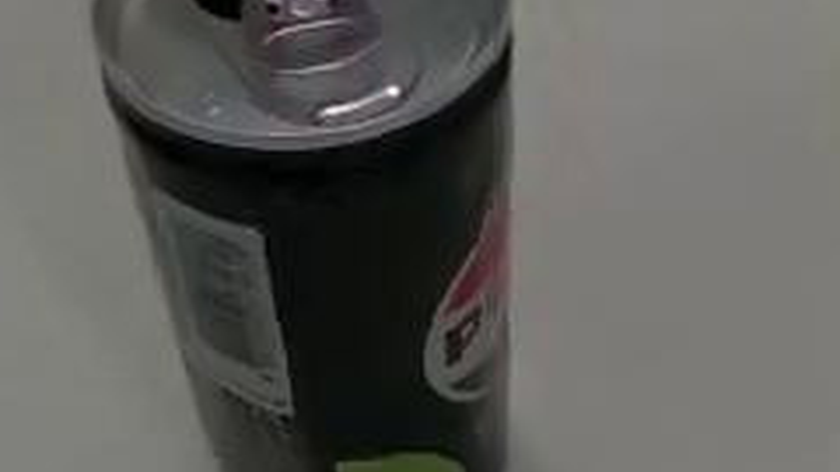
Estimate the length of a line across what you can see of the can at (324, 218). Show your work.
True size ≈ 4.8 cm
Edges: (145, 218), (505, 218)
Size in the image = 505 − 145 = 360 px
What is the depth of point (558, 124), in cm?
30.6
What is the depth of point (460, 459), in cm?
22.1
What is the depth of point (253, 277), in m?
0.17
